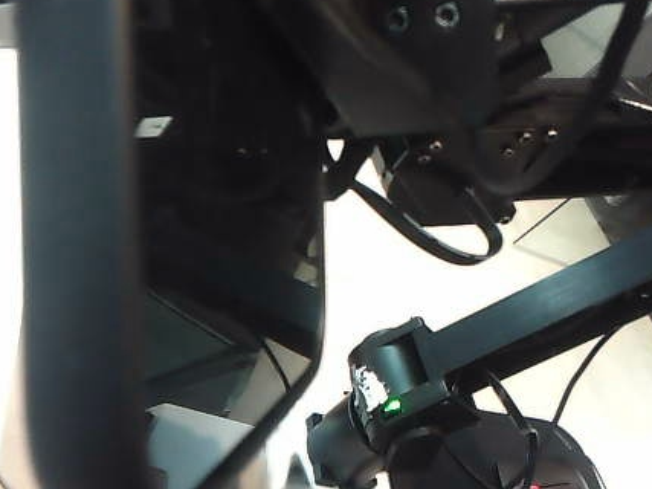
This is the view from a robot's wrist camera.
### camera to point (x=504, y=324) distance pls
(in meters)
around 0.477 m

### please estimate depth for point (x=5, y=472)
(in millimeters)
around 420 mm

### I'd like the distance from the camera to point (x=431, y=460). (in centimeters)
around 50.1 cm

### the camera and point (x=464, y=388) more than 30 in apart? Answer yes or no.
no

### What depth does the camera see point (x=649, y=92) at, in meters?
around 0.330 m

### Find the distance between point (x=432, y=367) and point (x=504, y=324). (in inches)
around 2.3 in

